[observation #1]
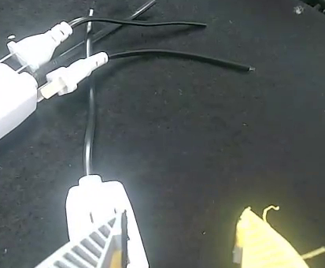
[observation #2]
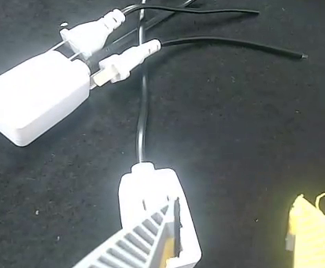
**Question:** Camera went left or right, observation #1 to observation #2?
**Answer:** left

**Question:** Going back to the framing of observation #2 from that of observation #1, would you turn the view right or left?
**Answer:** left

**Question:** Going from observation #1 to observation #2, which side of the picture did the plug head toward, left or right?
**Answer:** right

